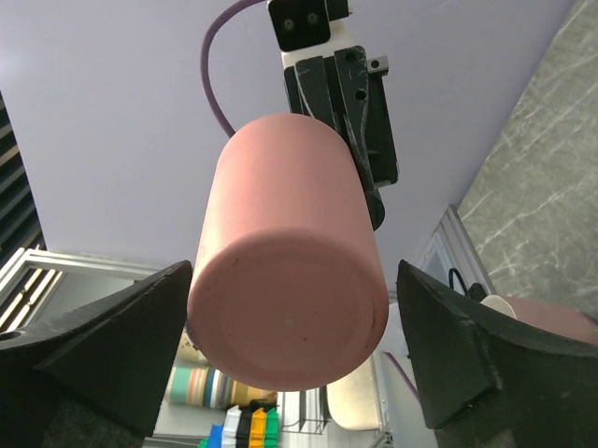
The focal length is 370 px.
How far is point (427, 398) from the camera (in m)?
0.108
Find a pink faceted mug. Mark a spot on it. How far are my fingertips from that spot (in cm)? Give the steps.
Where the fingertips would meet: at (292, 267), depth ≈ 14.9 cm
Pink faceted mug: at (287, 307), depth ≈ 10.7 cm
Forward = object depth − fingertip depth = 10.7 − 14.9 = -4.2 cm
Right of the fingertips ≈ 0.0 cm
Down from the fingertips ≈ 0.6 cm
Distance = √(forward² + right² + down²) = √((-4.2)² + 0.0² + 0.6²) = 4.2 cm
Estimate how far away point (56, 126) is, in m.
0.652
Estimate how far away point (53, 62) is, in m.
0.579
